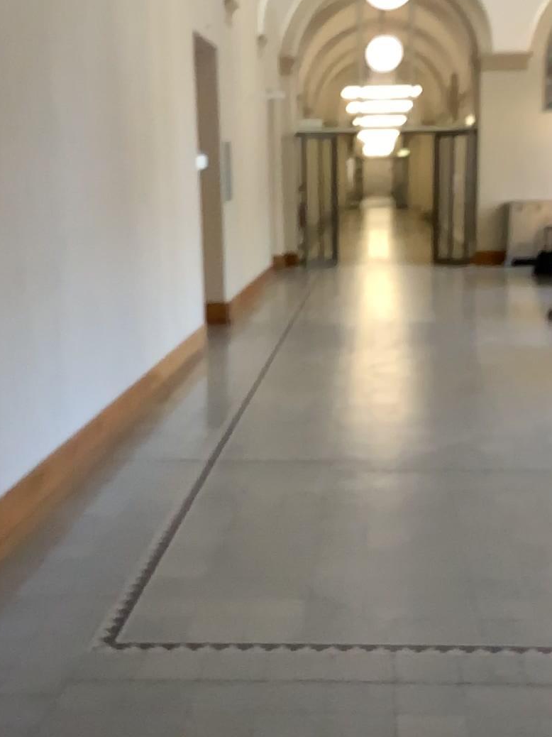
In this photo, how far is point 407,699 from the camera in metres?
3.27

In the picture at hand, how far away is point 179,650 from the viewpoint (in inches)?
144

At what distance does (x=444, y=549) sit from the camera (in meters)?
4.54

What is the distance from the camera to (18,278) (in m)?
5.00

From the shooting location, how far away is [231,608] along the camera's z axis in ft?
13.1
